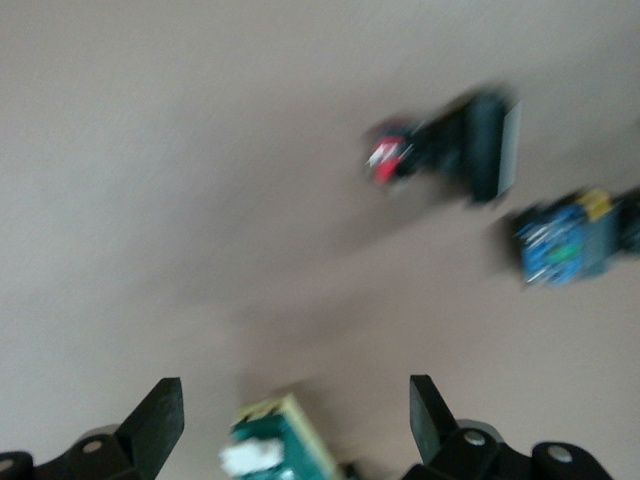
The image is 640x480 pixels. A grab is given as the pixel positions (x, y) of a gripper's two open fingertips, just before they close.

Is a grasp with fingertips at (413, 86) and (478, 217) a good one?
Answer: Yes

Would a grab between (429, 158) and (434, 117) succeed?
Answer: No

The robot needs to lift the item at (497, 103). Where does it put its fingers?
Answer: [[427, 193], [436, 76]]

